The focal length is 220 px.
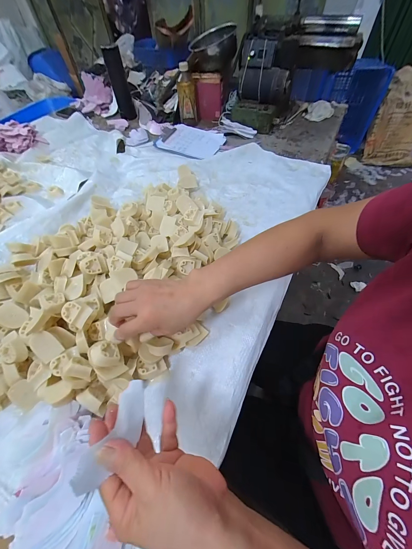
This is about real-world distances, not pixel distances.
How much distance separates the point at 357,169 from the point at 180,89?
172.3 cm

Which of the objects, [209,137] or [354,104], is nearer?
[209,137]

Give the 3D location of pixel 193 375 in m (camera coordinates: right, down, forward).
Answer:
(-0.021, 0.166, 0.364)

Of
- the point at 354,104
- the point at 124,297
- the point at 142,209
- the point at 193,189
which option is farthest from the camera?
the point at 354,104

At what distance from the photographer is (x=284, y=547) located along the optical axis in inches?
7.20

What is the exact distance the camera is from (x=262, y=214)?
1.868 ft

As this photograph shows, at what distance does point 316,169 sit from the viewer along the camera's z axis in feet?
2.173

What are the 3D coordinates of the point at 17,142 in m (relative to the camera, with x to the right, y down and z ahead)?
(-0.638, -0.447, 0.750)

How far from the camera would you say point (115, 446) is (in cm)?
19.4

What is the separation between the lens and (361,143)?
1.880 metres

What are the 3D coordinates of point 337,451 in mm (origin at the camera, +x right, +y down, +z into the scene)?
(113, 152, 190)

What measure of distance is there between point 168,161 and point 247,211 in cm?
31.5

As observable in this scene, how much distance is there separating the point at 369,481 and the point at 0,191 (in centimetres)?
92.8

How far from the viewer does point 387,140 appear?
1.877m

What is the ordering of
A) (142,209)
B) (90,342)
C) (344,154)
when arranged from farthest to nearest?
(344,154) → (142,209) → (90,342)

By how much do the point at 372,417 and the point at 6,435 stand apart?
475 mm

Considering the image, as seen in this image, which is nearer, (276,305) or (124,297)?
(124,297)

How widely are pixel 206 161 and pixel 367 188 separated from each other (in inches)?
62.46

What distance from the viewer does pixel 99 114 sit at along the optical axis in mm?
979

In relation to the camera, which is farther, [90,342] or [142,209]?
[142,209]

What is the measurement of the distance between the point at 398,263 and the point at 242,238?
0.341m

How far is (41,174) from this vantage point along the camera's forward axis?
2.281ft

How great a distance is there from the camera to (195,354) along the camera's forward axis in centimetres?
38.3
